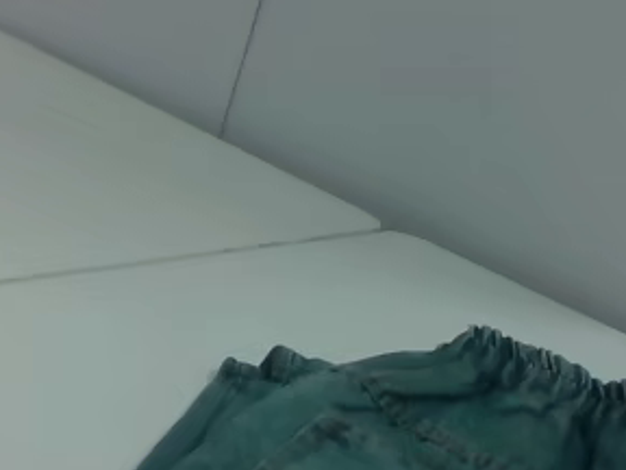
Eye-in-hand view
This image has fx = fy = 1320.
Between the point at (231, 283) and the gathered waist seen at (568, 392), the more distant from the lens is the point at (231, 283).
The distance from the camera to the point at (66, 462) is 49.8 cm.
Between the gathered waist seen at (568, 392) and the point at (494, 48), the distance is 45.2 cm.
Comparing how far the point at (277, 240) and the point at (174, 135) are from the camera, the farther is the point at (174, 135).
Along the camera's viewing axis, the point at (581, 301) is 98.0 cm out.
